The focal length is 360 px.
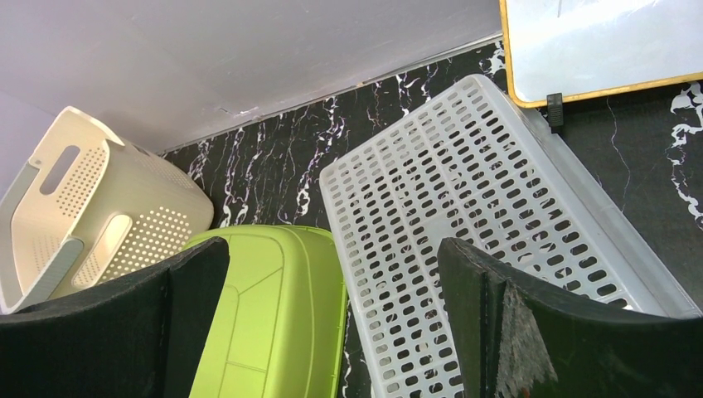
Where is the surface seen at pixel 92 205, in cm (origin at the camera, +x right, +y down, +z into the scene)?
(-35.5, 0.3, 48.7)

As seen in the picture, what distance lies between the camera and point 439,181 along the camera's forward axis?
0.307m

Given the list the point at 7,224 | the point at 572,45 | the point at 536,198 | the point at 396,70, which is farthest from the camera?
the point at 7,224

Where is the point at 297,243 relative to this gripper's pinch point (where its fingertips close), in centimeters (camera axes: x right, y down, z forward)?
(-5.6, 3.1, 27.3)

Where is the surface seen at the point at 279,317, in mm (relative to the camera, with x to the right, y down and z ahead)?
(-75, 120, 373)

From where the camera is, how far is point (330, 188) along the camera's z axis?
370mm

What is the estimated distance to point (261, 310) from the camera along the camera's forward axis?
1.278 ft

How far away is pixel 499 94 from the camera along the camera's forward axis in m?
0.306

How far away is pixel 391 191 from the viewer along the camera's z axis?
32.9 centimetres

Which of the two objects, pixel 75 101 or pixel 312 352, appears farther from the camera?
pixel 75 101

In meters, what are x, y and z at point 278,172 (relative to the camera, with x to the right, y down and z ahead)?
(-0.120, -0.050, 0.586)

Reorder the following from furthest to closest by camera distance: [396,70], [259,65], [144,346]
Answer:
[259,65], [396,70], [144,346]

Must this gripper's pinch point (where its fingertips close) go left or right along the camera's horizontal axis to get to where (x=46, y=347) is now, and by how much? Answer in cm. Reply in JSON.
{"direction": "left", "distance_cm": 4.1}

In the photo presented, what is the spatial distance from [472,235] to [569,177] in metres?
0.145

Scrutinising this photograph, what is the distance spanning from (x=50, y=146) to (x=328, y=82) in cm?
56.8

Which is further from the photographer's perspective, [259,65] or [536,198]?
[259,65]

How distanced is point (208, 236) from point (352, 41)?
1.135 ft

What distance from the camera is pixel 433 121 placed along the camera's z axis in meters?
0.332

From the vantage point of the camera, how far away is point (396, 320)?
28.3 centimetres

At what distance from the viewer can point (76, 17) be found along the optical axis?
0.536 meters

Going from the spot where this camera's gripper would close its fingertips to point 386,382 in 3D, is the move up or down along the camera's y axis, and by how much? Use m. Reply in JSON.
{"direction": "down", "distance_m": 0.117}

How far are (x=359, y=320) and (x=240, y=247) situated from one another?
0.683 feet

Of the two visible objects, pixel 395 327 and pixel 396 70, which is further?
pixel 396 70

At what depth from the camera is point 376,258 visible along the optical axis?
312 millimetres

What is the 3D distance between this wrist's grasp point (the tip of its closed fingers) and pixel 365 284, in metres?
0.169

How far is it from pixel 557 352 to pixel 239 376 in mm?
375

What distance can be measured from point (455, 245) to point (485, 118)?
207 mm
